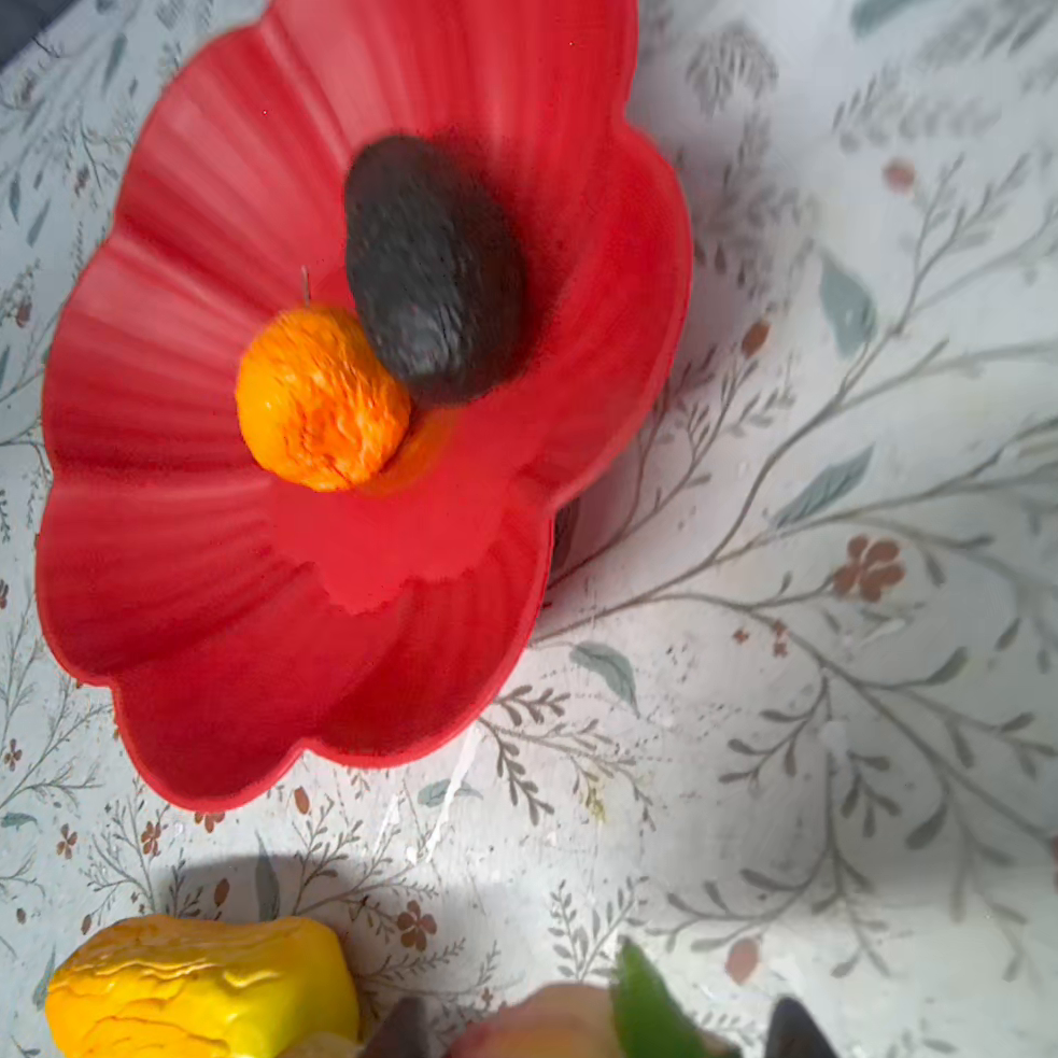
1. How wide must the gripper open to fit around the dark avocado? Answer in a sentence.
I'd put it at 49 mm.
2. From this vantage point, how far off is the red flower-shaped fruit bowl? Tell me briefly.
Approximately 250 mm.
